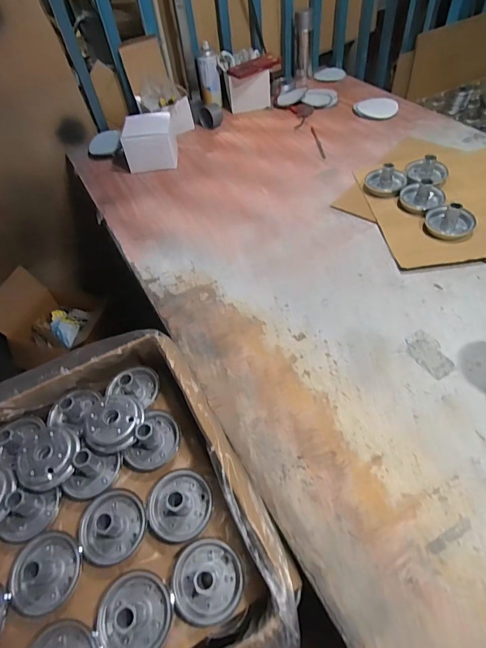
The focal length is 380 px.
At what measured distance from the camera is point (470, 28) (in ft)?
5.829

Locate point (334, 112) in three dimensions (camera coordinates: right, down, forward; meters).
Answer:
(0.301, -0.698, 1.241)

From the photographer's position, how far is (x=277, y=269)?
782 millimetres

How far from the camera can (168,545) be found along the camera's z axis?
524mm

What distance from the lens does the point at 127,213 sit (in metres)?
0.970

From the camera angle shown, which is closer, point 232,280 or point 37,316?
point 232,280

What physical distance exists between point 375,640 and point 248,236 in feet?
2.343

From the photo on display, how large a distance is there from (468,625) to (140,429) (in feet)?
1.516

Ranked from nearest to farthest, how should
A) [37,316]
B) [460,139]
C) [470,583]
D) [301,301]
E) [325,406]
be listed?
[470,583], [325,406], [301,301], [460,139], [37,316]

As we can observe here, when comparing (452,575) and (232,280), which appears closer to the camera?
(452,575)

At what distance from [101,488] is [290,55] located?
1.580 m

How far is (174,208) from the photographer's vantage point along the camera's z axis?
3.180ft

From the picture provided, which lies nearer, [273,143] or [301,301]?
[301,301]

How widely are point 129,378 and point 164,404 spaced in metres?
0.074

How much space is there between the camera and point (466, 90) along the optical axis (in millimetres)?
1752

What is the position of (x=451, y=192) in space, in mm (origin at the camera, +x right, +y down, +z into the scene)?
(496, -314, 894)

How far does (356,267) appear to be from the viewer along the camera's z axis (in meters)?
0.764

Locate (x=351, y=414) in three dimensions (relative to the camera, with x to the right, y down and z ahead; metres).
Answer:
(0.163, 0.135, 0.561)

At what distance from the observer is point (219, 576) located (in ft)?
1.630

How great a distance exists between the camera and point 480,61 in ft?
6.357

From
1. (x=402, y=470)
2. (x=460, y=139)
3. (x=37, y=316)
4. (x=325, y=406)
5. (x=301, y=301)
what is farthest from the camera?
(x=37, y=316)

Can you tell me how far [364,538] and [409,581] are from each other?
6.1cm

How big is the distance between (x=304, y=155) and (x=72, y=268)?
971 millimetres
